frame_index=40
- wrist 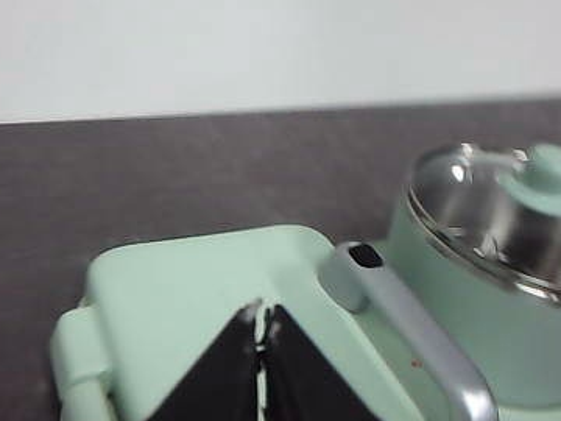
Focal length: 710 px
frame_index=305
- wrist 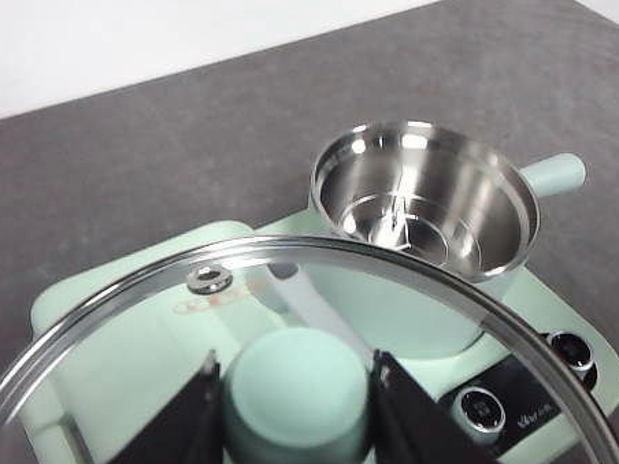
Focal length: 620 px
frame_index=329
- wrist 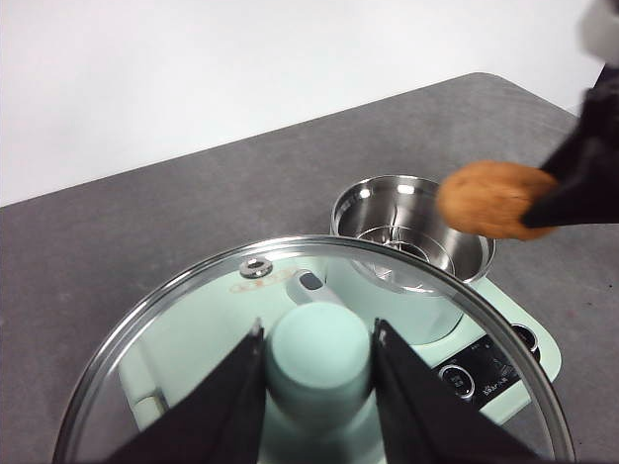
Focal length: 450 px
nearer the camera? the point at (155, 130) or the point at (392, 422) The point at (392, 422) is nearer the lens.
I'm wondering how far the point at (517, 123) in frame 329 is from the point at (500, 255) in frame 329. I'd say 0.382 meters.
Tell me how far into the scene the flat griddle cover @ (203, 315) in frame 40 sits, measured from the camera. The camera is 0.404 meters from the flat griddle cover @ (203, 315) in frame 40.
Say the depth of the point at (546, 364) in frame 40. It's 0.417 meters away.
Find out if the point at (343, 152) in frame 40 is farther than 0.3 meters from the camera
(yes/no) Yes.
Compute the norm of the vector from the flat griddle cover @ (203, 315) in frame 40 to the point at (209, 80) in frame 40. My estimate is 0.428 meters.
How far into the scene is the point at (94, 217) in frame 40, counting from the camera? About 0.600 meters from the camera.
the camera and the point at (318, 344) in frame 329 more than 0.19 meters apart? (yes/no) No.
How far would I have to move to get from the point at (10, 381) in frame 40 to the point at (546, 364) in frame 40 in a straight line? I get 0.323 meters.
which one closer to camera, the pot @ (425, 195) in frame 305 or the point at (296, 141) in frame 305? Pretty sure it's the pot @ (425, 195) in frame 305.
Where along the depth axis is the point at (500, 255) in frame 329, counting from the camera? 0.612 meters from the camera.
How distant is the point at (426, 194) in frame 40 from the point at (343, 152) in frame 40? About 0.300 meters, straight-line.
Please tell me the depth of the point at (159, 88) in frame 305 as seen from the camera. 0.727 meters or so.
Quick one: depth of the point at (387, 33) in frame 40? Maybe 0.846 meters.
